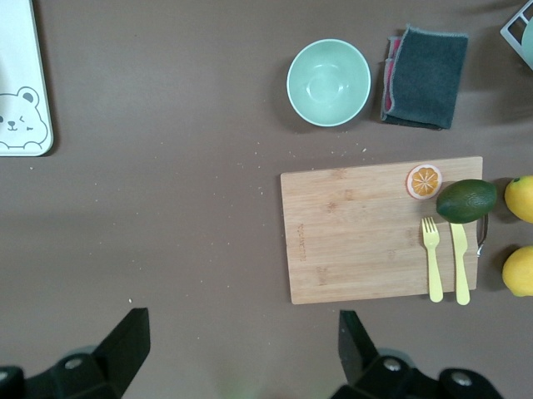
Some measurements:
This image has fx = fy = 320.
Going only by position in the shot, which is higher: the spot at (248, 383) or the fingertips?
the fingertips
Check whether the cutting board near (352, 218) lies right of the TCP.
yes
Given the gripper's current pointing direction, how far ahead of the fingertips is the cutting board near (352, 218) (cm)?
about 37.6 cm
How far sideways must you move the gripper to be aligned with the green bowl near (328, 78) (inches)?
4.2 in to the right
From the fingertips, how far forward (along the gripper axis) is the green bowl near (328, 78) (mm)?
about 355 mm
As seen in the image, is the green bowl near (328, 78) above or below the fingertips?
above
